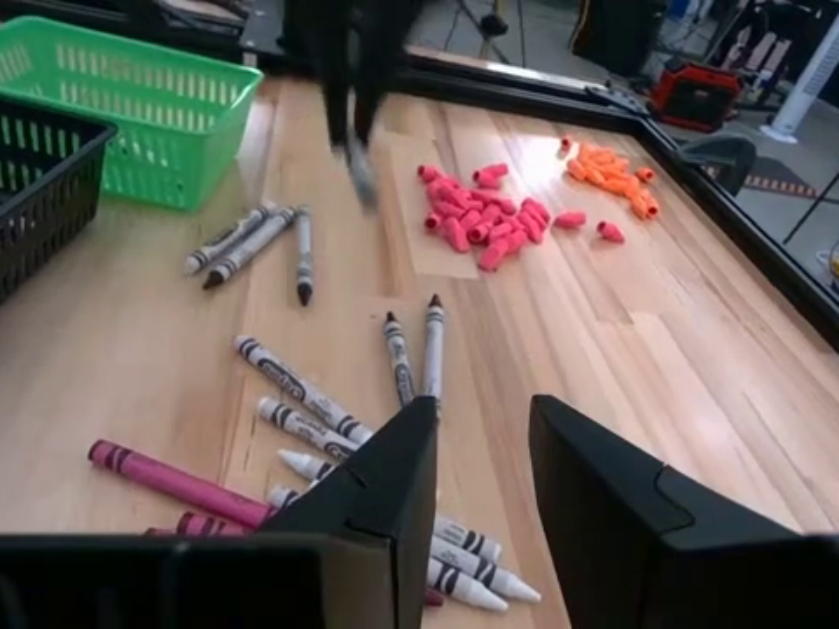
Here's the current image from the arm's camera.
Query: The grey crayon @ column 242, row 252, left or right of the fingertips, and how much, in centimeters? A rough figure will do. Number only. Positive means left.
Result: 12
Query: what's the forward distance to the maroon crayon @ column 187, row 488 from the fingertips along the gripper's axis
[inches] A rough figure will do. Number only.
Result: 3
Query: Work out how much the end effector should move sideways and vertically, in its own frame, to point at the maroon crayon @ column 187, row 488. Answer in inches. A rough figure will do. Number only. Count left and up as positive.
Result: 4, -3
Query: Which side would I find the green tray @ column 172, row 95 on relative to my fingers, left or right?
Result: left
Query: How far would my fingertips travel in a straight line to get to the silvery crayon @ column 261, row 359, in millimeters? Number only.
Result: 166
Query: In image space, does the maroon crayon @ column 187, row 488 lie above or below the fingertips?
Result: below
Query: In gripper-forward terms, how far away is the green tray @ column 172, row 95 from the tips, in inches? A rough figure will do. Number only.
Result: 12
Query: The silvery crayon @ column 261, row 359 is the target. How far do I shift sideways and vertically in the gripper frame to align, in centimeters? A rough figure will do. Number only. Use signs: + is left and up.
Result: 9, -5
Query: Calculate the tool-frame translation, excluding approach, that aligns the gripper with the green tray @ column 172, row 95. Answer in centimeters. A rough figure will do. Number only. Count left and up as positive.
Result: 19, 6
